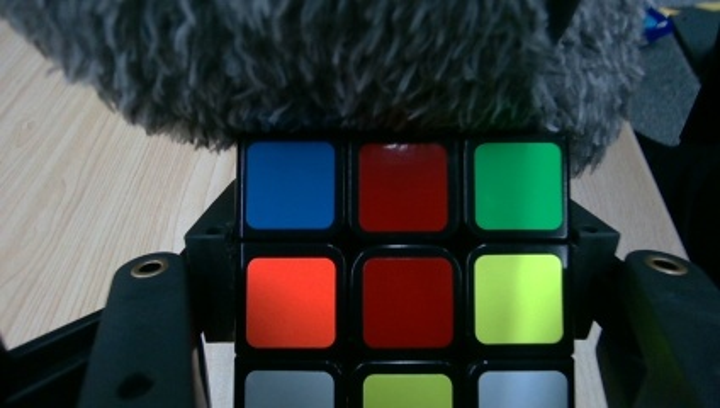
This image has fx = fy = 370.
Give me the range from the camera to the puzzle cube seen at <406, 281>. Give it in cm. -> Looks like 7.0 cm.
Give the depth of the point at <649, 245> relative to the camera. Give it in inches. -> I'd estimate 6.5 in.
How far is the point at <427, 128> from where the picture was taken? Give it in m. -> Around 0.070 m.
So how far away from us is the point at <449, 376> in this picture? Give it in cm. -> It's about 6.9 cm away.
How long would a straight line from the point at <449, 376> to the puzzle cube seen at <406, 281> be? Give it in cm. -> 1.9 cm
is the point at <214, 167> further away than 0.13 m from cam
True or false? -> true
